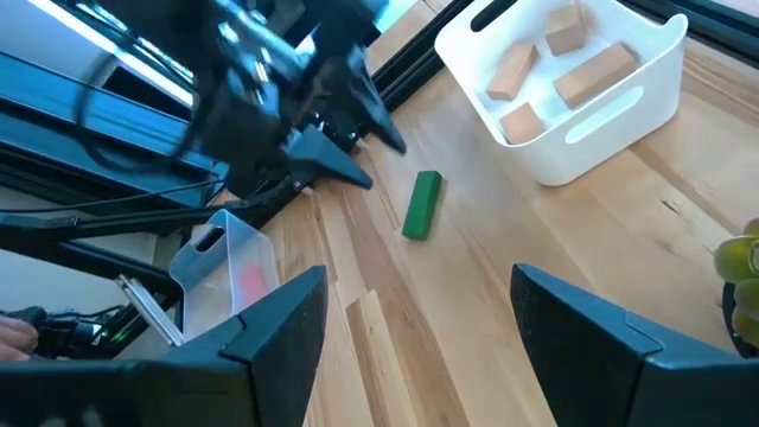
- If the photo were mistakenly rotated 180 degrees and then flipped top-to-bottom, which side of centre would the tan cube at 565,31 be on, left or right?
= left
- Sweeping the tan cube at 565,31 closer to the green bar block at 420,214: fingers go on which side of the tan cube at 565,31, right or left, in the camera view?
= right
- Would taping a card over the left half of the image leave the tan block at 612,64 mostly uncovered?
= yes
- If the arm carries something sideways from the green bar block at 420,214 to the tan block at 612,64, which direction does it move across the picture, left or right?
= right
